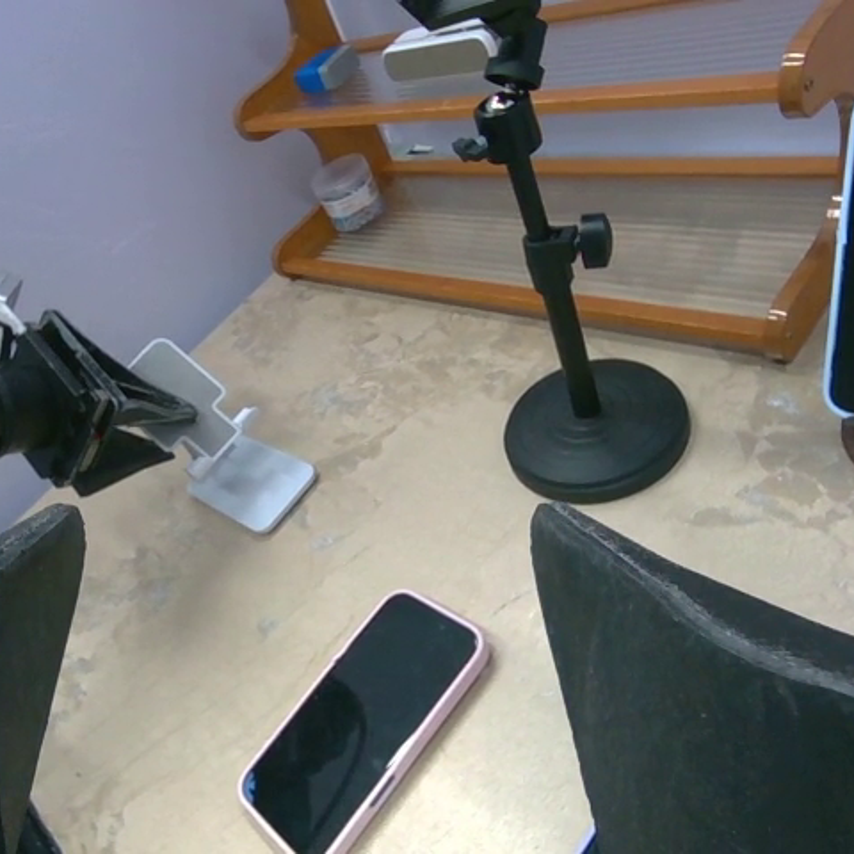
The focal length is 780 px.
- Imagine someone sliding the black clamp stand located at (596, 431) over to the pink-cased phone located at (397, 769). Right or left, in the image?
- left
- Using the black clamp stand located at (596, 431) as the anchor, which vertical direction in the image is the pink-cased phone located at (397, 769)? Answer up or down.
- down
